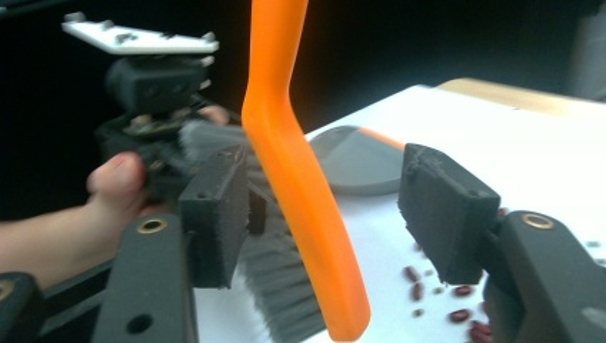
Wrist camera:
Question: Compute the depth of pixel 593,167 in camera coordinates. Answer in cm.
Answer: 31.9 cm.

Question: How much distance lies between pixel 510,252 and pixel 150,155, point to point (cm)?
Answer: Best guess: 17.5 cm.

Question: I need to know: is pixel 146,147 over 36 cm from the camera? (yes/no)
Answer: No.

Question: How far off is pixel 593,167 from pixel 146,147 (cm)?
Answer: I'd say 41.6 cm.

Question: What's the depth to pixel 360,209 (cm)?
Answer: About 35.6 cm.

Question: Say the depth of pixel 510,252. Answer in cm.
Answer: It's 6.4 cm away.

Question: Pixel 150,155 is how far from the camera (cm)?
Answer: That's 17.8 cm.

